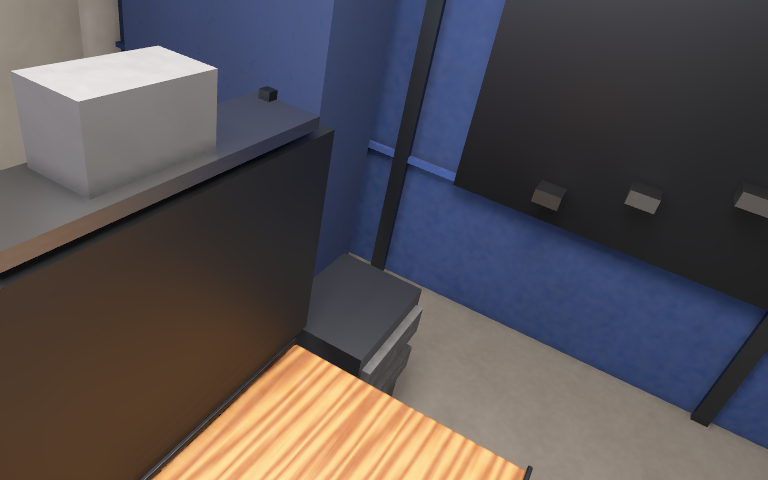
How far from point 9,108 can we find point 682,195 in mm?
4270

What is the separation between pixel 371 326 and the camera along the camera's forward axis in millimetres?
2416

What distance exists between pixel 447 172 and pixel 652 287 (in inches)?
54.85

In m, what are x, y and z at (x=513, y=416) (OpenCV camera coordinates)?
(0.742, 1.011, 3.169)

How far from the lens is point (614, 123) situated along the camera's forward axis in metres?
2.88

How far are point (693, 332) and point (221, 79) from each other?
10.091 ft

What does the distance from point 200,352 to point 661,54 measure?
2458 millimetres

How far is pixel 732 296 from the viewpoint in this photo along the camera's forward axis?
2.96 meters

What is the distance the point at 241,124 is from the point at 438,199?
2.30 meters

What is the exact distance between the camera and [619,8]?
8.705 ft

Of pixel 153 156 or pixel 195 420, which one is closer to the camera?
pixel 153 156

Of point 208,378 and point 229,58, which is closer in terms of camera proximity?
point 208,378

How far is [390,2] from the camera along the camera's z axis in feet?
10.04

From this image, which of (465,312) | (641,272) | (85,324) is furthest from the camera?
(465,312)

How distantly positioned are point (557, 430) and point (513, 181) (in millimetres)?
1450

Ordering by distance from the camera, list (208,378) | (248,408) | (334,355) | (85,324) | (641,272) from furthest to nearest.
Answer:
(641,272)
(334,355)
(248,408)
(208,378)
(85,324)

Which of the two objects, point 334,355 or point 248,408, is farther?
point 334,355

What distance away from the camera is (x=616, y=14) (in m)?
2.67

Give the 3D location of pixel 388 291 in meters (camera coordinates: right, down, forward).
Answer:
(0.022, 0.246, 2.644)

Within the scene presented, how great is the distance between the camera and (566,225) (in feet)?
10.59

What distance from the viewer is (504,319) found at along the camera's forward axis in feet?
12.54

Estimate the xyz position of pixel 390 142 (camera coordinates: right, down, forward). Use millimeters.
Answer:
(43, -646, 3665)

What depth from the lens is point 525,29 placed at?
2889mm
